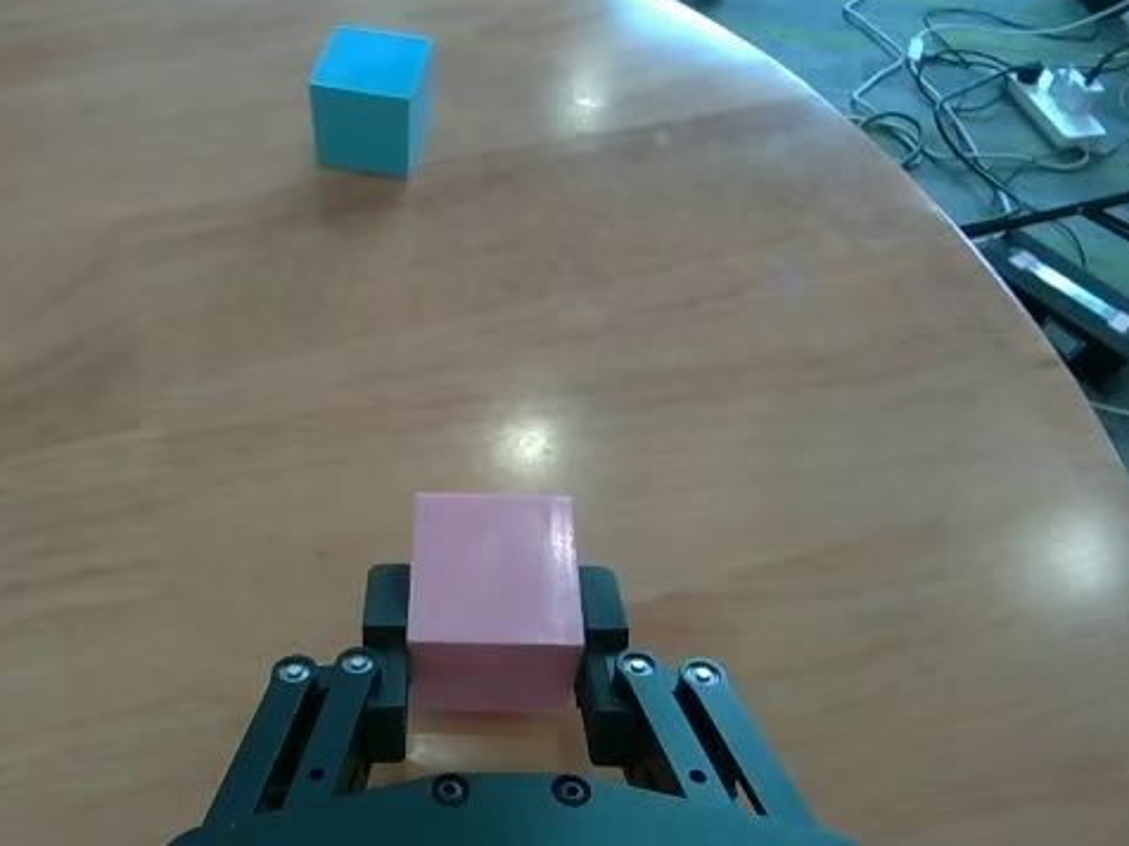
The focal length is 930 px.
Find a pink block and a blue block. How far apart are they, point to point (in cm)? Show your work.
Pink block: at (494, 612), depth ≈ 15.7 cm
Blue block: at (373, 98), depth ≈ 26.4 cm
Difference across the image ≈ 12.0 cm
Depth difference = 26.4 - 15.7 = 10.7 cm
Distance = √(difference across the image² + depth difference²) = √(12.0² + 10.7²) = 16.1 cm
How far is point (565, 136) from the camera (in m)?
0.300
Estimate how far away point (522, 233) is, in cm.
27.2
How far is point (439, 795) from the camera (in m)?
0.107
